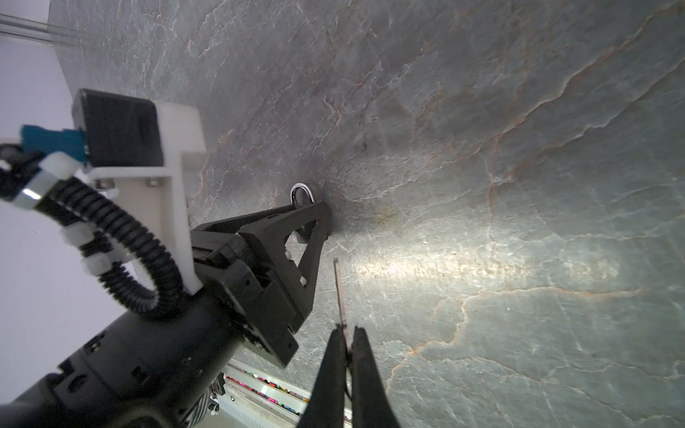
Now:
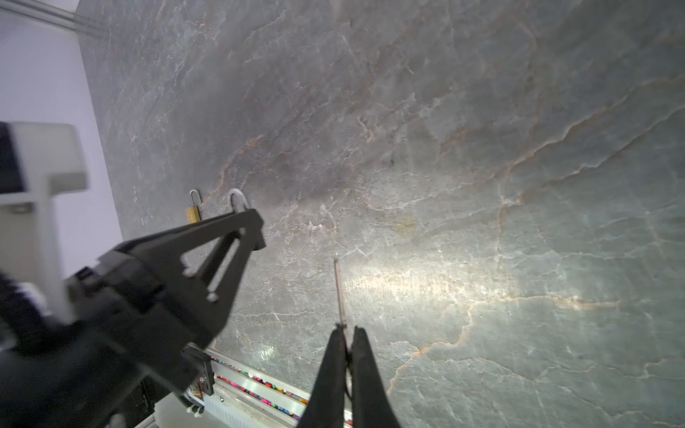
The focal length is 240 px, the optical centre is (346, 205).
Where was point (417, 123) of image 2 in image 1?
[387, 97]
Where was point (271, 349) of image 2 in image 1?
hidden
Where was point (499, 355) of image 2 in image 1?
[500, 353]
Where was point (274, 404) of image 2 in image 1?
[280, 403]
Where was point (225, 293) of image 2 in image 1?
moved
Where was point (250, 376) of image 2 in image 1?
[256, 376]
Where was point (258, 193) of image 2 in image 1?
[237, 193]
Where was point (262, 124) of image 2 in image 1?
[230, 118]
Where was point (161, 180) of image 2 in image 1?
hidden
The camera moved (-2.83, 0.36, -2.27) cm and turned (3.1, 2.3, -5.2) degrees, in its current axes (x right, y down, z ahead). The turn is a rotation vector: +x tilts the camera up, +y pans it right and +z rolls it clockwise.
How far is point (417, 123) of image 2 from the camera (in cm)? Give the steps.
Same point in image 1: (387, 97)
Lens distortion: small
Without the rotation = (387, 97) rotated by (-3.1, -2.3, 5.2) degrees = (385, 116)
Parallax in x = 385 - 417 = -32 px
Pixels from centre = 385 - 346 = 39 px
Depth = (focal length * move right - pixels from centre * move ahead) / parallax = (240 * (-2.83) - 39 * (-2.27)) / (-32) = (-679.2 - (-88.53)) / (-32) = -590.67 / (-32) = 18.5 cm
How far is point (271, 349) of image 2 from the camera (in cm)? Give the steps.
Same point in image 1: hidden, so can't triangulate
Depth by eye: about 32.9 cm
